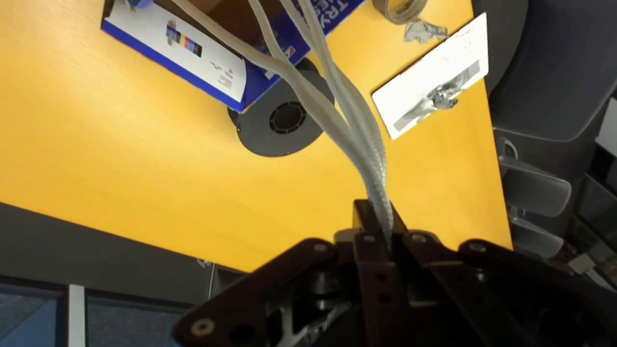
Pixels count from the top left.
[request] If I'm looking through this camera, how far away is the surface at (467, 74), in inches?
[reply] 37.0 inches
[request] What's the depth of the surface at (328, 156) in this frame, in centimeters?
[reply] 94.2 centimeters
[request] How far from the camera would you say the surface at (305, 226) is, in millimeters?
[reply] 1167 millimeters
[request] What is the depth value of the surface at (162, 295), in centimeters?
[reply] 295.8 centimeters
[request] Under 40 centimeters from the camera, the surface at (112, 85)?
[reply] No
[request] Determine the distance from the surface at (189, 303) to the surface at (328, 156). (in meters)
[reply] 2.846 meters
